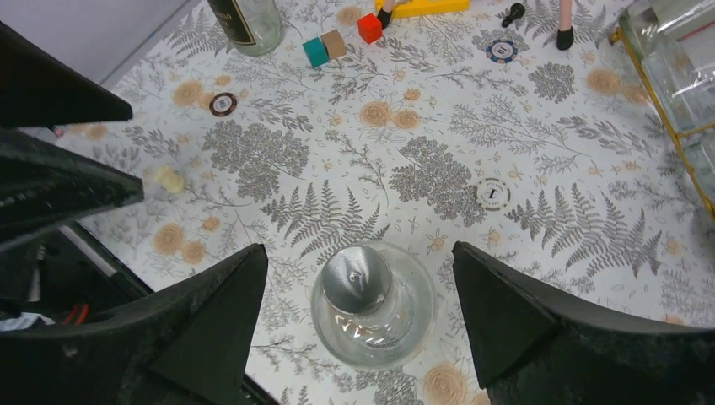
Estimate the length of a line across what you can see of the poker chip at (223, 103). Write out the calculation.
Actual span: about 3.9 cm
Opposite edges: (213, 114), (232, 95)
Apparent span = sqrt((232 - 213)^2 + (114 - 95)^2) = 27 px
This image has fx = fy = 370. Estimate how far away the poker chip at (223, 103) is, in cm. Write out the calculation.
Distance from the camera = focal length * actual span / apparent span = 370 * 3.9 / 27 = 53.4 cm
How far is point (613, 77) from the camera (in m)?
0.45
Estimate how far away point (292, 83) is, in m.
0.51
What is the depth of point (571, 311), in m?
0.08
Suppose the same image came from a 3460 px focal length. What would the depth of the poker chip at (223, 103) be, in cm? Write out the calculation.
Distance from the camera = focal length * actual span / apparent span = 3460 * 3.9 / 27 = 499.8 cm
